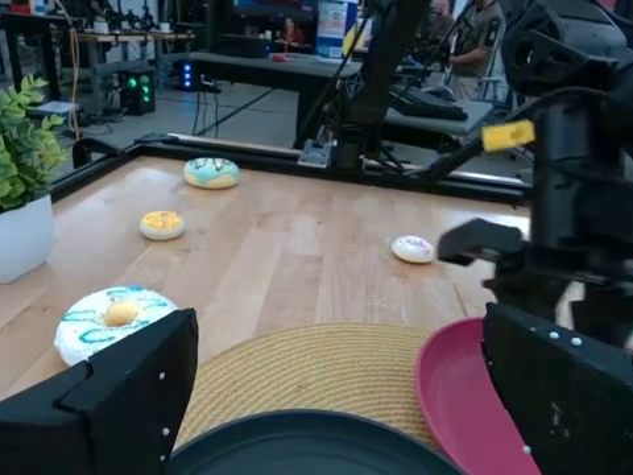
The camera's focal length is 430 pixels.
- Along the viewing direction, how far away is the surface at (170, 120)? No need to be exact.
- Approx. 3596 mm.
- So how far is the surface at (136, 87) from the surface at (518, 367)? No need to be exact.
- Approx. 4123 mm.
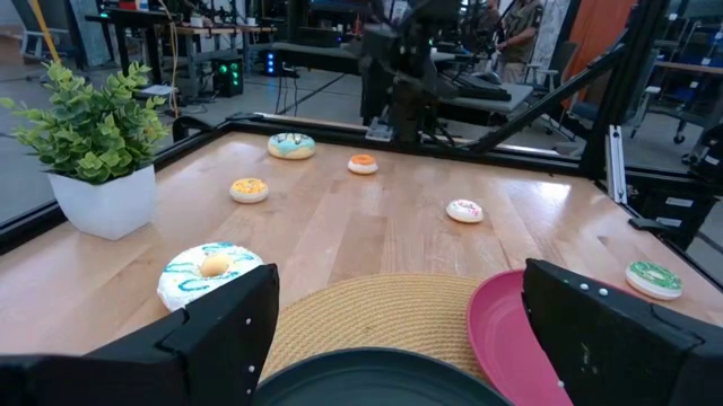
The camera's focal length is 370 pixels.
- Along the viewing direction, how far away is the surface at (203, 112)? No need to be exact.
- Approx. 3176 mm.
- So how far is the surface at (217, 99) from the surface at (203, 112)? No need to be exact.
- Approx. 507 mm.
